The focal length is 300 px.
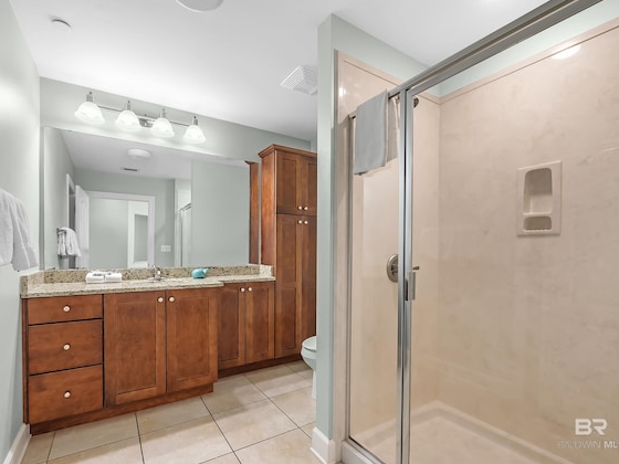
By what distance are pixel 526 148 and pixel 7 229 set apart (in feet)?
8.47

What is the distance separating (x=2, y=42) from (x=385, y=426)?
2.73m

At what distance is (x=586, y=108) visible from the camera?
161 cm

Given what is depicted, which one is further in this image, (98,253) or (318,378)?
(98,253)

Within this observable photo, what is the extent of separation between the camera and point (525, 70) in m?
1.81

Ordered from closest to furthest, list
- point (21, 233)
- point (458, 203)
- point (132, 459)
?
point (21, 233) → point (132, 459) → point (458, 203)

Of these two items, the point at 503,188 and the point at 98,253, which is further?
the point at 98,253

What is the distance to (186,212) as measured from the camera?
2.82 m

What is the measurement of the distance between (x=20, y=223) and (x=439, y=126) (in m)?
2.33

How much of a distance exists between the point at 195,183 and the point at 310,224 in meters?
1.20

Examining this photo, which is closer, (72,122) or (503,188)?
(503,188)

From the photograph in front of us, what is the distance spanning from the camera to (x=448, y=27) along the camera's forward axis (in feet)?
6.11

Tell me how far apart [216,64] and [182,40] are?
30 centimetres

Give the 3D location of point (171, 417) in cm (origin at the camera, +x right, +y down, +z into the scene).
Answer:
(-95, 127, 204)

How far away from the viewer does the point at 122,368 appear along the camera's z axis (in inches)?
78.2

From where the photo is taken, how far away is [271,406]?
222cm

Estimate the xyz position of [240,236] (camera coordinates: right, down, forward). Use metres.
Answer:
(-0.72, 0.05, 3.10)

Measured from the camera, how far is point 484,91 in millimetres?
1958

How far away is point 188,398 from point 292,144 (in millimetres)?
2744

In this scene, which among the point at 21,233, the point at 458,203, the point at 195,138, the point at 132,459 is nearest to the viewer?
the point at 21,233

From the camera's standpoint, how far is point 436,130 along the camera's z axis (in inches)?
79.9

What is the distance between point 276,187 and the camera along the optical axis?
2900 mm

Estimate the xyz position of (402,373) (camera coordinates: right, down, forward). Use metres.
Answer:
(0.47, 0.72, 1.57)
